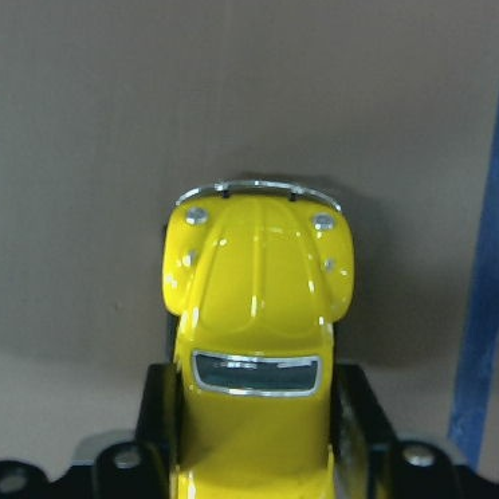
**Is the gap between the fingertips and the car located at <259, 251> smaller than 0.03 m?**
no

